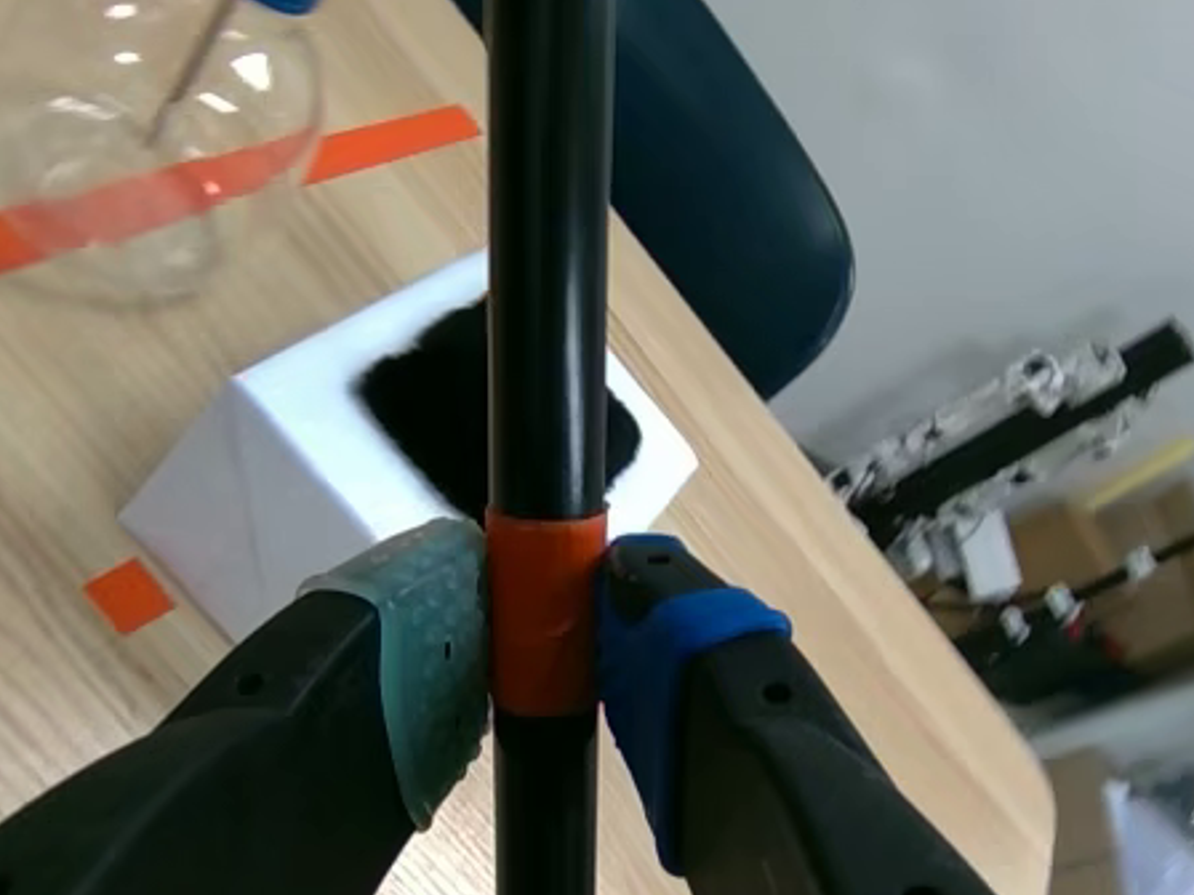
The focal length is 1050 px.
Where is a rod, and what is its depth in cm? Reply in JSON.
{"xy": [550, 307], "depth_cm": 10.8}
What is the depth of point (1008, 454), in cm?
202.0
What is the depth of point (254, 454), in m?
0.274
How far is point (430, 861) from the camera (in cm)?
33.7
